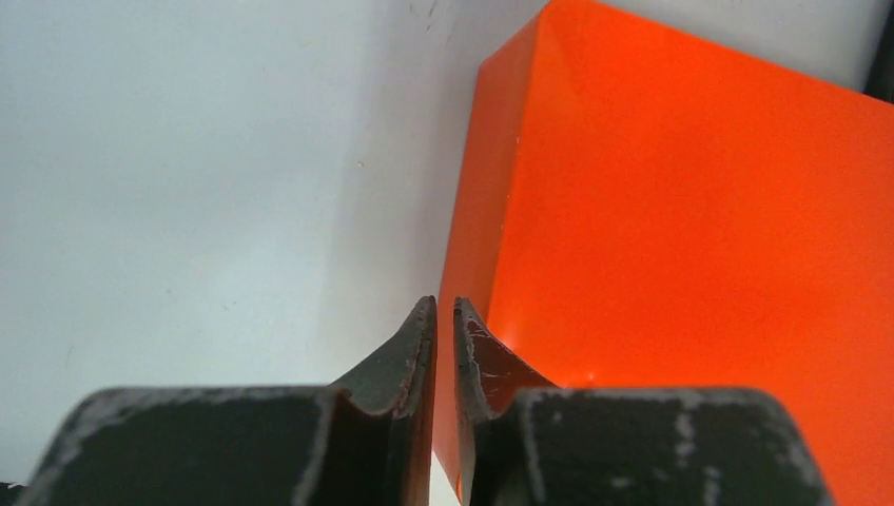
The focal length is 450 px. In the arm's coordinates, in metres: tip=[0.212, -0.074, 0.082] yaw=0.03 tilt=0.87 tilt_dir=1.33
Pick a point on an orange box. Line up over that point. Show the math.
Orange box: pixel (672, 248)
Spot straight below the gripper: (400, 284)
Error right in the image ≈ 0.097 m
Error up in the image ≈ 0.017 m
Image right, in the arm's axes = (cos(yaw), sin(yaw)) = (cos(0.03), sin(0.03)) = (1.000, 0.030)
Image up, in the arm's axes = (-sin(yaw), cos(yaw)) = (-0.030, 1.000)
Move = error right × image right + error up × image up = 0.097 × (1.000, 0.030) + 0.017 × (-0.030, 1.000) = (0.096, 0.020) m
Goal = tip + move = (0.212, -0.074) + (0.096, 0.020) = (0.308, -0.054) m
Length of the move = √(0.096² + 0.020²) = 0.098 m
Lined up before the move (within 0.02 m)? 0.098 ≥ 0.02, so no
